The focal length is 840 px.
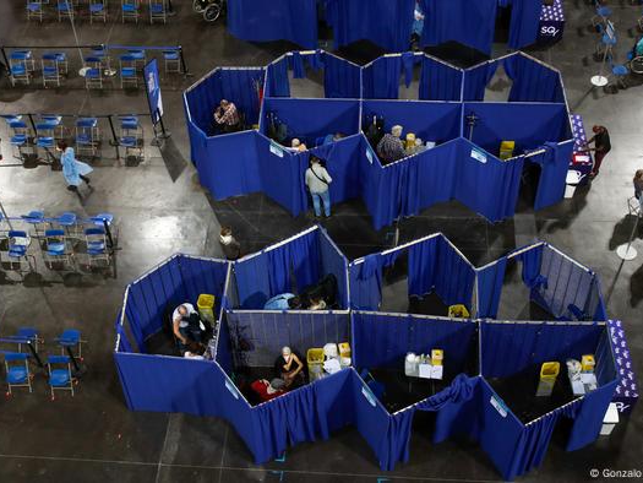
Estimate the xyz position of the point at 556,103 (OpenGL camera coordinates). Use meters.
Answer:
(4.95, 2.90, -17.67)

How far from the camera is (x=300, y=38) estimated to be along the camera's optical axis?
22.5m

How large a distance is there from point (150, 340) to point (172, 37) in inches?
417

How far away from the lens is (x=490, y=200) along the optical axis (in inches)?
685

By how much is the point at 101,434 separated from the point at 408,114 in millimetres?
9090

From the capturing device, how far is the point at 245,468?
45.6 feet

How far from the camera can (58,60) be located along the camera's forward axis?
21659mm

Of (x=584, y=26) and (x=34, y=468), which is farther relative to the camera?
(x=584, y=26)

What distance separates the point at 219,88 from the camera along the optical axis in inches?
761

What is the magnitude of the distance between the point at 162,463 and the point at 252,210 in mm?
6261

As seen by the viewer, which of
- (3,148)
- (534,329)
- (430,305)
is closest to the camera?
(534,329)

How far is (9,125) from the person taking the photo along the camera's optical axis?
65.8 feet

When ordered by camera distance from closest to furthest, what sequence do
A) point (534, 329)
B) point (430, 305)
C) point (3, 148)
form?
point (534, 329) → point (430, 305) → point (3, 148)

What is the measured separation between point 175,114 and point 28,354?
756cm

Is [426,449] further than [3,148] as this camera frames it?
No

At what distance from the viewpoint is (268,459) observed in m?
14.0

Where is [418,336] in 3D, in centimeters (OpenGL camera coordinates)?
(164, -161, -1419)

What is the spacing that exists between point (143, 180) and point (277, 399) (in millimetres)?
7991

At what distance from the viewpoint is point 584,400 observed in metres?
12.7

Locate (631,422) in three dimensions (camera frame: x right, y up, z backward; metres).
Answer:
(5.27, -3.07, -14.27)

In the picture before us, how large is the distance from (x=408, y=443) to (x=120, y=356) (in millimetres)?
4870

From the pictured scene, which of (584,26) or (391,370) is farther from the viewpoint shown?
(584,26)

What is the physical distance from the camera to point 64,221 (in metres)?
17.2
